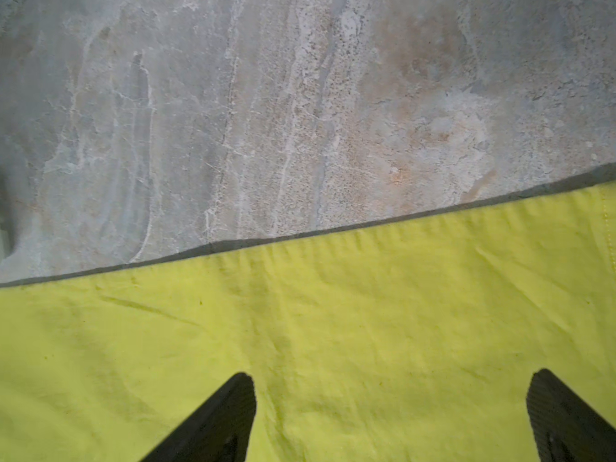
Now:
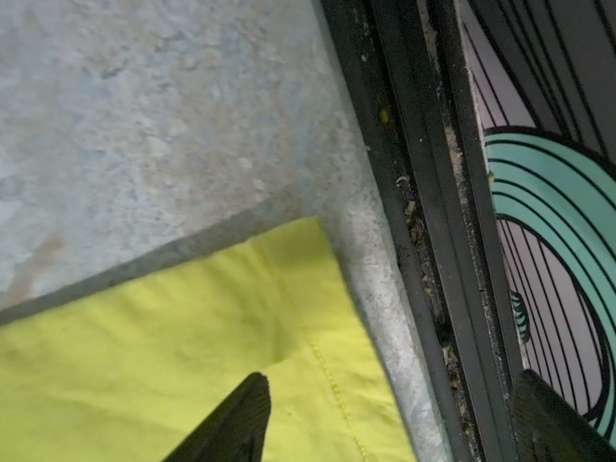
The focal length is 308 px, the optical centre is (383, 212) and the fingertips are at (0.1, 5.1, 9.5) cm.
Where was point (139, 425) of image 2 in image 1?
[503, 280]
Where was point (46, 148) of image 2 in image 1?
[502, 130]
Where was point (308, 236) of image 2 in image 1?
out of view
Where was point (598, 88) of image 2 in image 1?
out of view
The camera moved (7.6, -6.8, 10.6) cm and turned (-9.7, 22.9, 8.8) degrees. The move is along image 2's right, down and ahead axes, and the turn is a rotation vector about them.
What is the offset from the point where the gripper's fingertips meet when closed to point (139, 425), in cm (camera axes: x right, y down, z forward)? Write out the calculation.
In image 1: (503, 280)
Lens distortion: small
Without the rotation = (503, 280) rotated by (9.7, -22.9, -8.8) degrees = (378, 215)
Shift in x = 378 - 139 = 239 px
Pixels from centre = 378 - 383 = -5 px
Depth = (focal length * move right - pixels from centre * move ahead) / shift = (308 * 7.6 - (-5) * 10.6) / 239 = (2340.8 - (-53)) / 239 = 2393.8 / 239 = 10.0 cm
Right of the camera: about -8.0 cm
Down from the camera: about 6.5 cm
Offset = (right, down, depth) - fingertips = (-8.0, 6.5, 10.0) - (0.1, 5.1, 9.5) = (-8.1, 1.4, 0.5) cm
Is that point where the fingertips would close? no
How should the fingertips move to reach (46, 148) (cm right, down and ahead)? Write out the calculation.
In image 1: (502, 130)
Lens distortion: small
Without the rotation = (502, 130) rotated by (9.7, -22.9, -8.8) degrees = (359, 69)
Shift in x = 359 - 46 = 313 px
Pixels from centre = 359 - 383 = -24 px
Depth = (focal length * move right - pixels from centre * move ahead) / shift = (308 * 7.6 - (-24) * 10.6) / 313 = (2340.8 - (-254.4)) / 313 = 2595.2 / 313 = 8.3 cm
Right of the camera = (x - centre x) * depth / focal length = (46 - 383) * 8.3 / 308 = -9.1 cm
Down from the camera = (y - centre y) * depth / focal length = (148 - 212) * 8.3 / 308 = -1.7 cm
Offset = (right, down, depth) - fingertips = (-9.1, -1.7, 8.3) - (0.1, 5.1, 9.5) = (-9.2, -6.8, -1.2) cm
Is that point where the fingertips would close? no
